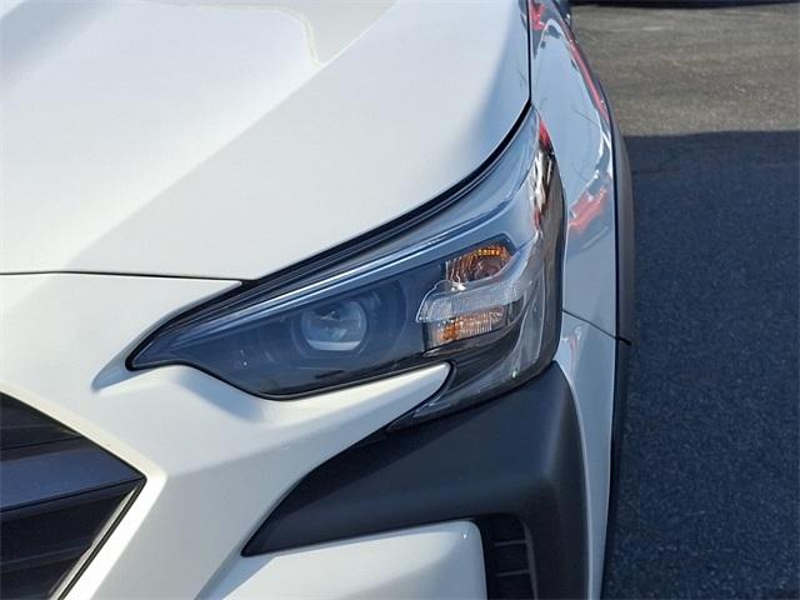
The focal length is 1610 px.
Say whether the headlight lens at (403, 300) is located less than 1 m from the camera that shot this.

No.

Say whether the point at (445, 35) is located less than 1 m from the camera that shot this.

No.

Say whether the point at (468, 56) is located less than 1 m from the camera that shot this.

No.

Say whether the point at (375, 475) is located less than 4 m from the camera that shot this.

Yes.

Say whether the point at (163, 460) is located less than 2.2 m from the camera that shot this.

Yes.

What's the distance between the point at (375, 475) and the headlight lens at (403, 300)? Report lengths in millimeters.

Approximately 208 mm.

